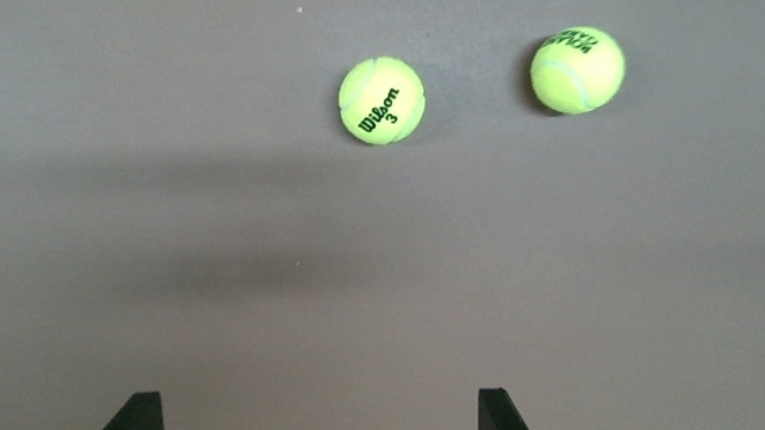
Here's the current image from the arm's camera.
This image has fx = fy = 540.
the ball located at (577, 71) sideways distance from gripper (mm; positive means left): -177
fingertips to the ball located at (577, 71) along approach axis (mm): 247
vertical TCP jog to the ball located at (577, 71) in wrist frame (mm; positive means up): +131
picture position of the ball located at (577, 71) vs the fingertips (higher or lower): higher
